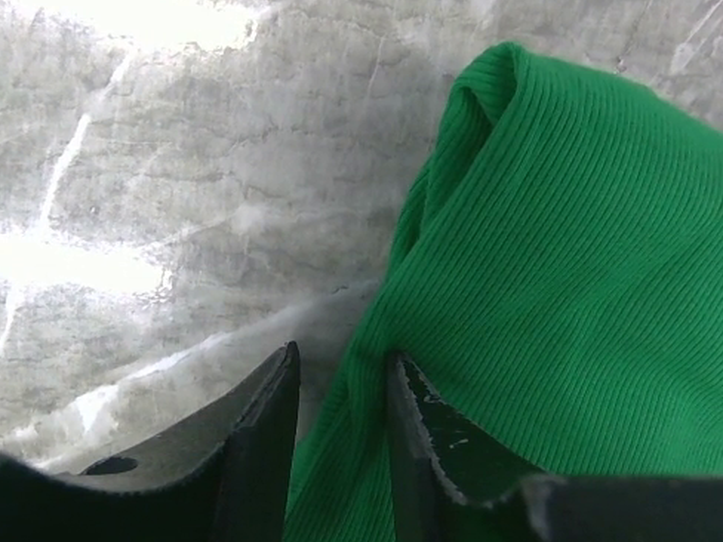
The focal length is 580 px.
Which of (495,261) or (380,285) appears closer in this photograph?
(495,261)

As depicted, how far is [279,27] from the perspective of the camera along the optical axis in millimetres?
131

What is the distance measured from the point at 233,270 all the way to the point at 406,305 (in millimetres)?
45

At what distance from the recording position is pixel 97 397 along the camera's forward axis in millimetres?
149

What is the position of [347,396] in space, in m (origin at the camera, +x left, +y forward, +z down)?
(0.003, 0.142, 0.031)

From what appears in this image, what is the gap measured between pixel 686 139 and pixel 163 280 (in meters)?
0.126

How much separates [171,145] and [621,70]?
0.111 meters

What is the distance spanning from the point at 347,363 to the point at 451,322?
27 millimetres

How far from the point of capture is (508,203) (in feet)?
0.415

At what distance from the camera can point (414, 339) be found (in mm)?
138

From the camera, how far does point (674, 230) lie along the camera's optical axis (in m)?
0.130

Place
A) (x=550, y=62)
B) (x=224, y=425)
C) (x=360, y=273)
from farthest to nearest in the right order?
(x=360, y=273), (x=550, y=62), (x=224, y=425)

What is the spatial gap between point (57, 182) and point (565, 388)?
12.9 cm

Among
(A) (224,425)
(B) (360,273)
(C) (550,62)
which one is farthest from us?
(B) (360,273)

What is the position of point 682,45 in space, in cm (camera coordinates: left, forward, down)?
(-8.0, 14.5, -5.6)

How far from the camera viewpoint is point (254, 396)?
107mm

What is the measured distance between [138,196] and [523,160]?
88mm

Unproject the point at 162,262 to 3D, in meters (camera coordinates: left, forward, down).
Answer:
(0.049, 0.142, -0.002)

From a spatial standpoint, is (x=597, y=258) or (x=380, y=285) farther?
(x=380, y=285)

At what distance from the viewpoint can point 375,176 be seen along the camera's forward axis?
14.3 cm

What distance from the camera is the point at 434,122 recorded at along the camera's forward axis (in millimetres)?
142

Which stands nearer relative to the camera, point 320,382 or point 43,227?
point 43,227

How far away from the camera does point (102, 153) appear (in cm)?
13.3
